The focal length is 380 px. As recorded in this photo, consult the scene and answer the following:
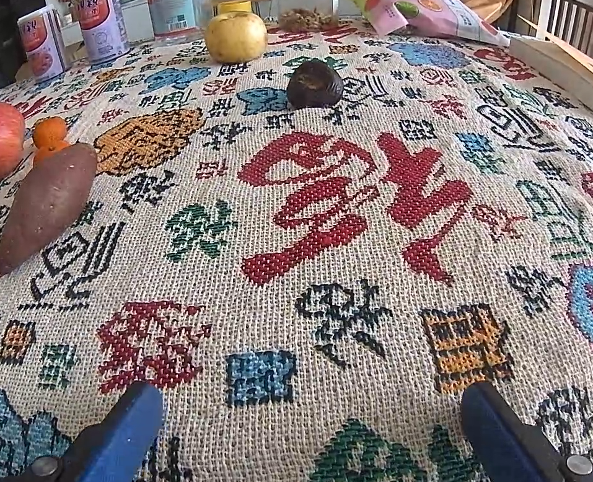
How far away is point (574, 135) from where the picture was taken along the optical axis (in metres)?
0.233

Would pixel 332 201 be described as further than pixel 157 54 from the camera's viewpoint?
No

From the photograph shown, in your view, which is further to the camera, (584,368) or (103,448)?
(584,368)

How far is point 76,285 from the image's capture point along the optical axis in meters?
0.154

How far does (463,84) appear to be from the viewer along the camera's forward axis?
0.293m

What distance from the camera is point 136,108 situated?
29.4 centimetres

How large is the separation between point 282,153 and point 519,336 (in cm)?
15.7

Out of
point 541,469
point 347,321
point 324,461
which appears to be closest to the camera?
point 541,469

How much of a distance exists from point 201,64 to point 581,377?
1.346 ft

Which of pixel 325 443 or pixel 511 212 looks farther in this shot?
pixel 511 212

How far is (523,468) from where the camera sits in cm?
6.2

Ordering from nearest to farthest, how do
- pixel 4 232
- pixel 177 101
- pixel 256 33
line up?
pixel 4 232, pixel 177 101, pixel 256 33

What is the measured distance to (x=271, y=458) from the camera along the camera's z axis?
0.099 m

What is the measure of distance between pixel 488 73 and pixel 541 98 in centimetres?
5.6

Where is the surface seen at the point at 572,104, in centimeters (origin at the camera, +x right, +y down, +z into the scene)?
(26.4, -14.0, 28.2)

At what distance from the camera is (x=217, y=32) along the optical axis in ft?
1.080

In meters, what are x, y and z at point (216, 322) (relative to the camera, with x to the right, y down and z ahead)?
(-0.029, 0.029, 0.136)

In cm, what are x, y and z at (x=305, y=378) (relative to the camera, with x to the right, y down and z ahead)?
(0.3, 4.5, 11.8)

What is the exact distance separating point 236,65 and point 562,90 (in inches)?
13.34

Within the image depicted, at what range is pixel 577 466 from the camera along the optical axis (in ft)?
0.181

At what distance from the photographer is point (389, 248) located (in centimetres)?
15.8

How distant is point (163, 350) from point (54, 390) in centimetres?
4.9

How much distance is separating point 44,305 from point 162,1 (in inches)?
17.30
